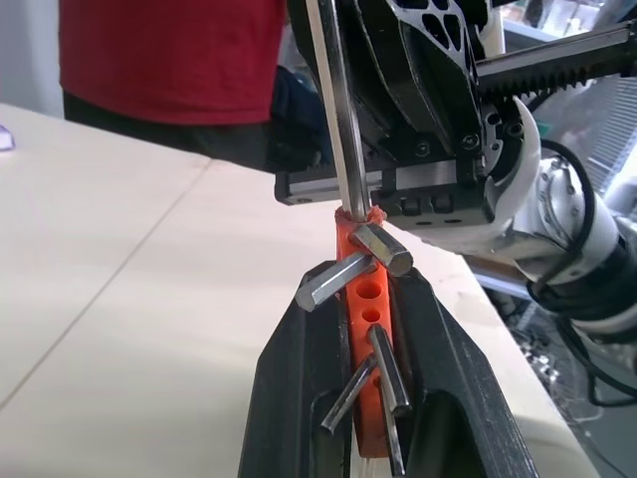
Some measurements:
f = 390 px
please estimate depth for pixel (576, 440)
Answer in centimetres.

It's roughly 30.1 cm from the lens.

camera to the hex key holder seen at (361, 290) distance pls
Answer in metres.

Somewhere near 0.076 m.

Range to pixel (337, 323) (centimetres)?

Looks like 6.9 cm.

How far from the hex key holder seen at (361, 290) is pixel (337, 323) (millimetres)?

The distance is about 9 mm.

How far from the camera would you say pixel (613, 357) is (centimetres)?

Maybe 25.9 cm.

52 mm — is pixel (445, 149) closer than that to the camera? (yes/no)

no

